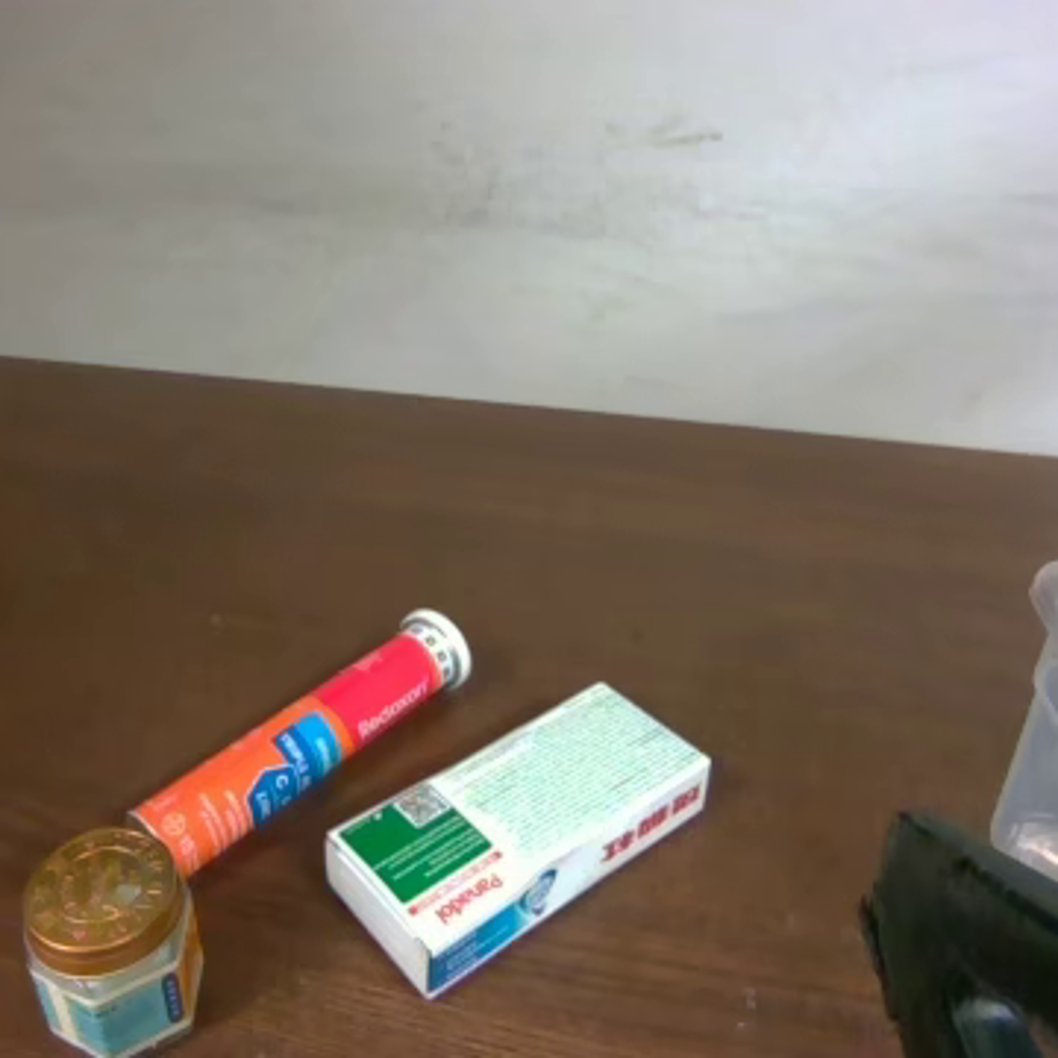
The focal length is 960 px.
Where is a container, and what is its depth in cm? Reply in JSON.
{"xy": [245, 783], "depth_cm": 30.8}
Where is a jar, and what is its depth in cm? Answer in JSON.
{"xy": [113, 944], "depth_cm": 22.9}
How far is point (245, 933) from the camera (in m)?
0.287
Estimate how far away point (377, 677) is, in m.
0.349
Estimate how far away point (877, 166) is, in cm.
51.5
